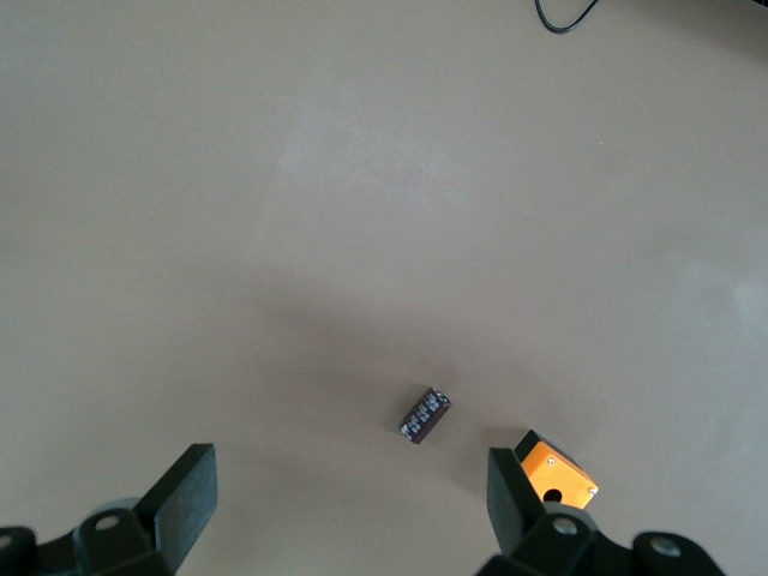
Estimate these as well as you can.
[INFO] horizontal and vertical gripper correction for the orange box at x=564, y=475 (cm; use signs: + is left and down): -20.6, +18.0
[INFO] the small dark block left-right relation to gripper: right
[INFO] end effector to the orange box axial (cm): 31.6
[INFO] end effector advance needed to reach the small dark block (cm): 34.7
